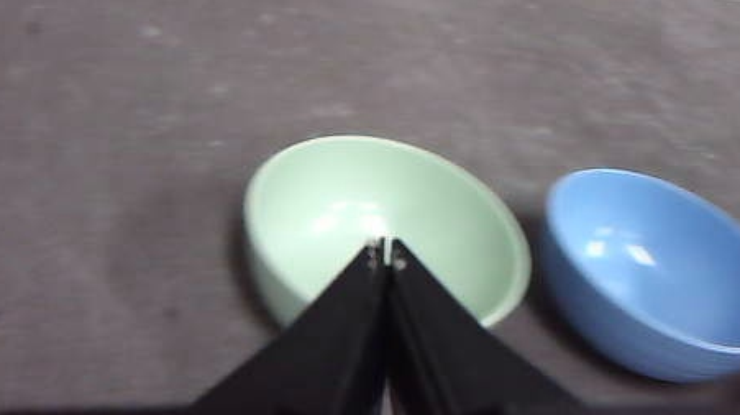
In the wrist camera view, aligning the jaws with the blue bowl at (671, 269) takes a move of 176 mm right and 178 mm down.
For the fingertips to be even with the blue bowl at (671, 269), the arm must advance 280 mm.
